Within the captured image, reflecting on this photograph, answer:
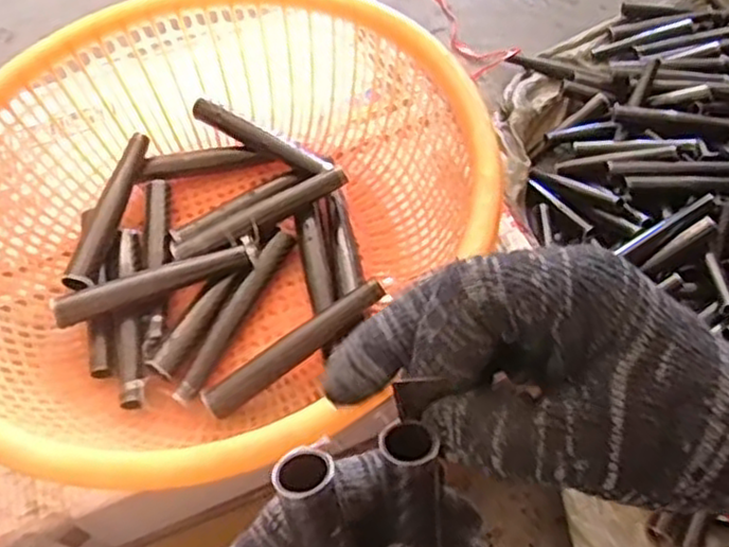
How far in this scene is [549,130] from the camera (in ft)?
3.209

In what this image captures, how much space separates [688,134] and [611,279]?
2.522ft

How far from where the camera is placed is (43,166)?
0.606 meters

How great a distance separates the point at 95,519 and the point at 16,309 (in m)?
0.167

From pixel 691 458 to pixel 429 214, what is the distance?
379 millimetres

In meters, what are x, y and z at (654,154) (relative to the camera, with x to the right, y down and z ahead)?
(0.350, -0.144, 0.860)

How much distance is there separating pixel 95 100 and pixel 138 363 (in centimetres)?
23.5

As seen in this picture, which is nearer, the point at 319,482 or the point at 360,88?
the point at 319,482

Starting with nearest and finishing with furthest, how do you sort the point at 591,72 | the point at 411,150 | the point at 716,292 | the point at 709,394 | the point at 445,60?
1. the point at 709,394
2. the point at 445,60
3. the point at 411,150
4. the point at 716,292
5. the point at 591,72

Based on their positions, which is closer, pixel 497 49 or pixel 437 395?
pixel 437 395

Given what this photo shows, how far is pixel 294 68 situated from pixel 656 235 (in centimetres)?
44.9

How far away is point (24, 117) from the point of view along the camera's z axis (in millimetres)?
585

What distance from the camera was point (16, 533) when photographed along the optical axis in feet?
1.671

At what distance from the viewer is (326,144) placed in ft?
2.153

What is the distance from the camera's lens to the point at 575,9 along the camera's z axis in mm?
1130

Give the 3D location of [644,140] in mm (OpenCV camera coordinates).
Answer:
(346, -164, 879)

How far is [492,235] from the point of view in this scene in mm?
447

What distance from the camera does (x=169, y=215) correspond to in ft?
2.045

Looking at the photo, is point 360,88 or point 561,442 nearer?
point 561,442

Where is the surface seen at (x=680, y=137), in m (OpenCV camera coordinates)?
(0.396, -0.171, 0.891)

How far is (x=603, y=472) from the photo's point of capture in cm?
21.7

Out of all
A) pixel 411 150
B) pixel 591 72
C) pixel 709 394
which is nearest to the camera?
pixel 709 394

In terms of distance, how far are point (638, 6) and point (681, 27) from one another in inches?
2.72
